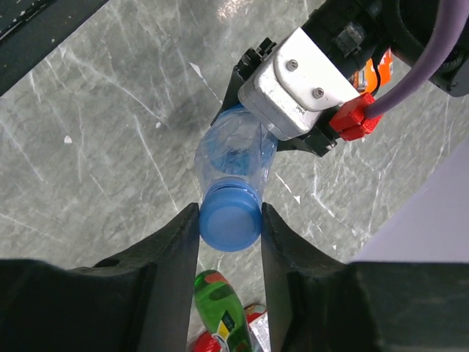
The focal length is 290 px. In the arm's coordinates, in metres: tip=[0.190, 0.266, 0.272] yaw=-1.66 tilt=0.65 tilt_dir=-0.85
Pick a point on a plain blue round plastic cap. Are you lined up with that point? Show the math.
Plain blue round plastic cap: at (230, 219)
Spot straight below the gripper: (229, 210)
Offset right in the picture ≈ -0.005 m
Offset up in the picture ≈ 0.003 m
Picture right, in the arm's axes = (cos(yaw), sin(yaw)) = (cos(-1.66), sin(-1.66)) = (-0.089, -0.996)
Picture up, in the arm's axes = (-sin(yaw), cos(yaw)) = (0.996, -0.089)
Move = offset right * picture right + offset up * picture up = -0.005 * (-0.089, -0.996) + 0.003 * (0.996, -0.089) = (0.003, 0.005) m
Goal = tip + move = (0.190, 0.266) + (0.003, 0.005) = (0.193, 0.271) m
Distance to move = sqrt(0.003^2 + 0.005^2) = 0.006 m
Lined up (within 0.02 m)? 0.006 < 0.02, so yes
